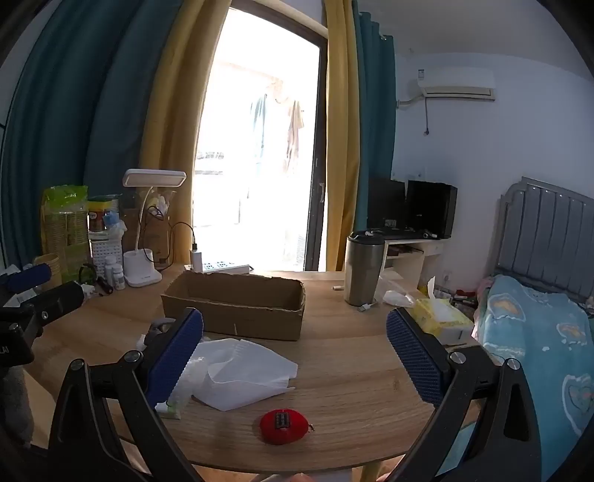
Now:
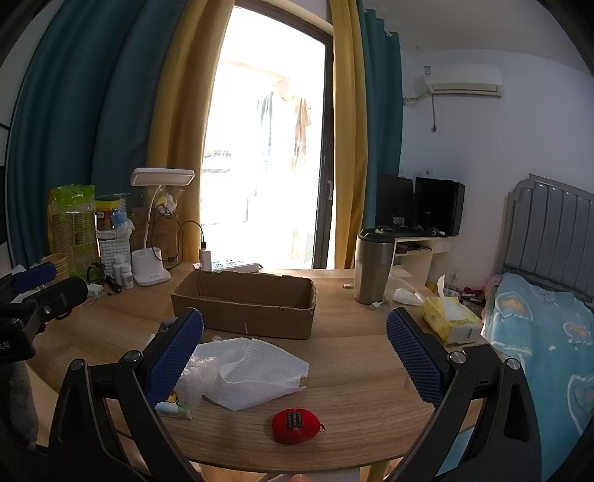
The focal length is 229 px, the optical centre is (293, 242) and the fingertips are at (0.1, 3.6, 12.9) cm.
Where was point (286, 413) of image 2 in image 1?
[274, 413]
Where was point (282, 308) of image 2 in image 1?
[271, 310]
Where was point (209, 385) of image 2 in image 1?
[197, 385]
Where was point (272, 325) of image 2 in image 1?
[261, 326]
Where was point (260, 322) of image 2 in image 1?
[249, 323]
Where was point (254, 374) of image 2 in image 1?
[242, 375]
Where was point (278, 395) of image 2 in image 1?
[266, 396]
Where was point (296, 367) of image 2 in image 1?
[284, 368]
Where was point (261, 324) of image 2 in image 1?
[250, 325]
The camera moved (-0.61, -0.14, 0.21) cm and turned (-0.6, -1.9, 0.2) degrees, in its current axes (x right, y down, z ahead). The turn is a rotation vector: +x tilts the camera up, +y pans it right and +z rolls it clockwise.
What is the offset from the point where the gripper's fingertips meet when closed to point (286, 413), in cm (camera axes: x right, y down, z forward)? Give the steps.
In image 1: (274, 413)
Lens distortion: too large to triangulate
Depth ≈ 19.8 cm
Right of the camera ≈ -0.7 cm
Down from the camera ≈ 18.6 cm
Offset = (right, down, depth) - fingertips = (-0.7, 18.6, 19.8) - (0.1, 3.6, 12.9) = (-0.8, 15.0, 6.9) cm
Is that point where the fingertips would close? no
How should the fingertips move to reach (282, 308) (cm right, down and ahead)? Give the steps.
In image 1: (271, 310)
Lens distortion: small
With the camera's turn undone = (271, 310) rotated by (0.6, 1.9, -0.2) degrees = (279, 307)
Shift in x = 279 - 282 = -3 px, too small to triangulate
Depth ≈ 34.6 cm
Right of the camera ≈ -1.7 cm
Down from the camera ≈ 10.3 cm
Offset = (right, down, depth) - fingertips = (-1.7, 10.3, 34.6) - (0.1, 3.6, 12.9) = (-1.8, 6.7, 21.7) cm
Is that point where the fingertips would close? no
